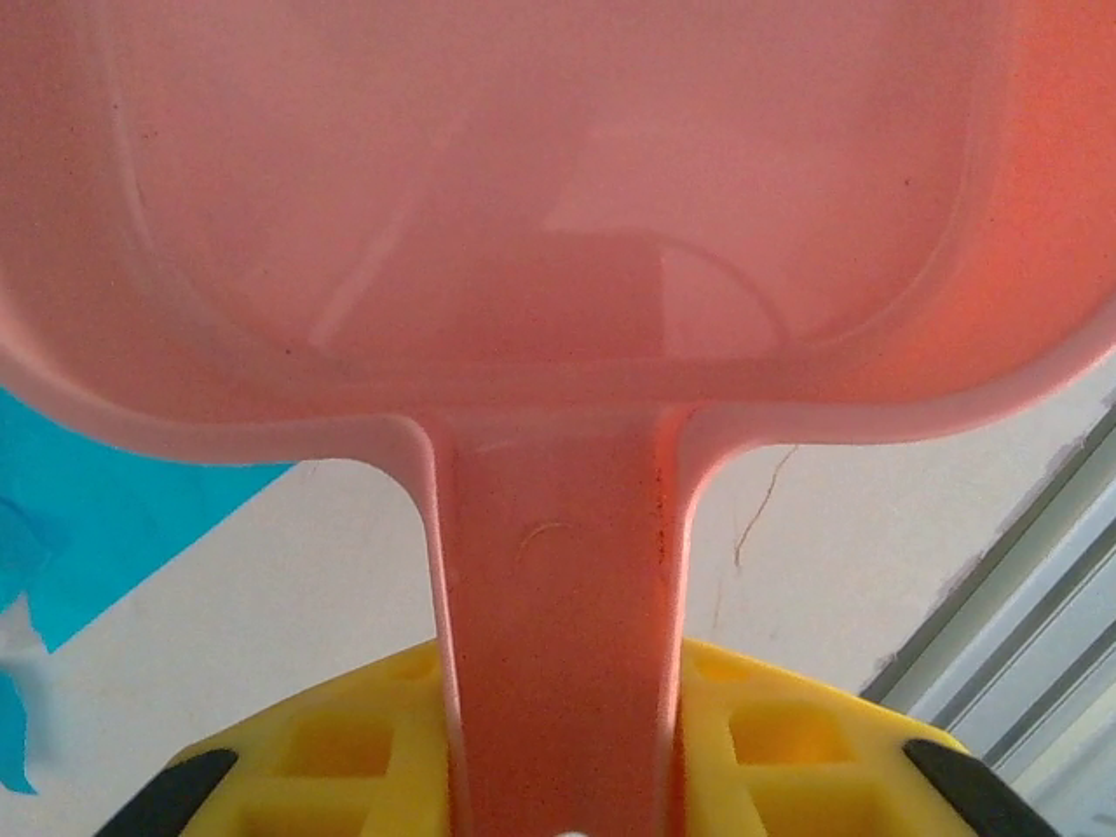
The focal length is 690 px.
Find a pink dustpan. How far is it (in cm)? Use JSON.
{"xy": [525, 257], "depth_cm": 9.7}
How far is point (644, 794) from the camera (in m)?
0.07
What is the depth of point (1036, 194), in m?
0.08
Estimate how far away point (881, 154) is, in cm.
9.5
